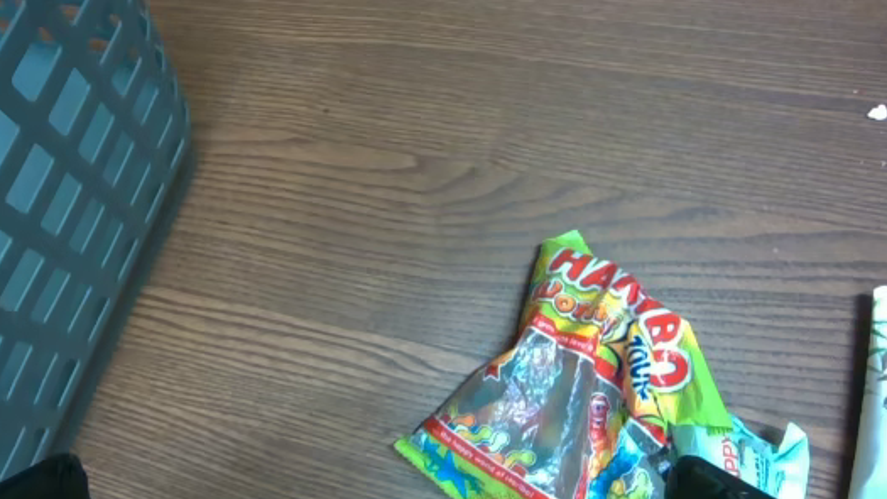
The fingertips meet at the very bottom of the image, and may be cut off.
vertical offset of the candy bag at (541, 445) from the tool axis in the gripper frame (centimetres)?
In the gripper's own frame, the vertical correction needed to align with the candy bag at (541, 445) is 11.2 centimetres down.
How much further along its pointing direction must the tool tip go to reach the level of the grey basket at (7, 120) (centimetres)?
It's 13.3 centimetres.
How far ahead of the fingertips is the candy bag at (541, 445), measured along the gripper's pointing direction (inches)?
It's 5.4 inches.
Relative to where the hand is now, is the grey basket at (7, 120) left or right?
Hmm, left.
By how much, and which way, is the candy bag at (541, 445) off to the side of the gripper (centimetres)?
For the candy bag at (541, 445): 8.4 centimetres to the right.
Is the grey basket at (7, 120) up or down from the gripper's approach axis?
In the gripper frame, pointing straight at the grey basket at (7, 120) requires the gripper to move up.
